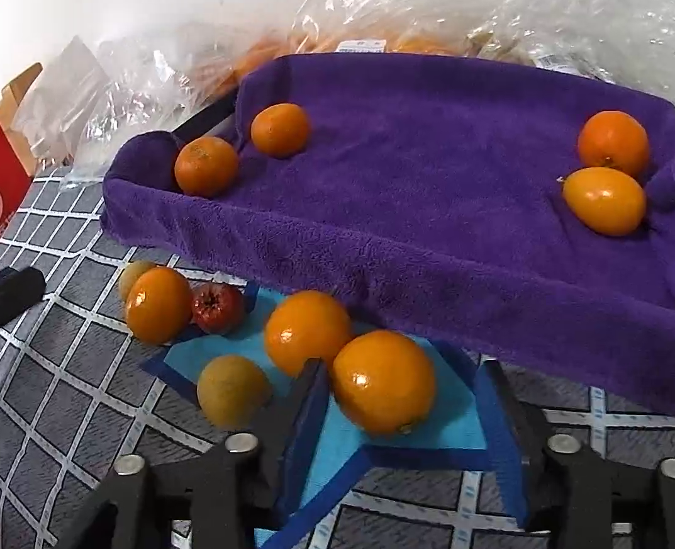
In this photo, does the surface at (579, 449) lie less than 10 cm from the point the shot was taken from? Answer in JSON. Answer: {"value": true}
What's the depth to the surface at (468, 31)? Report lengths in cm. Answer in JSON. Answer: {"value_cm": 29.4}
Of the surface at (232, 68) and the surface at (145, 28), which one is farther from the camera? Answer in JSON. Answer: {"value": "surface at (145, 28)"}
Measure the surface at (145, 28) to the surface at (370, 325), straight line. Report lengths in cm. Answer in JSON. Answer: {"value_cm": 63.9}
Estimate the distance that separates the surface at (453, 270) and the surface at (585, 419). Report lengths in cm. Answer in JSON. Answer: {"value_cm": 7.0}
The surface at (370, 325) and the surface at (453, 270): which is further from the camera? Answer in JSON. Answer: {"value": "surface at (370, 325)"}
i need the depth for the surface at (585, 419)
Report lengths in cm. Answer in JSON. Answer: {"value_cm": 10.6}
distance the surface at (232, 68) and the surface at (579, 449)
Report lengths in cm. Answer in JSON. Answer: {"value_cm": 37.9}
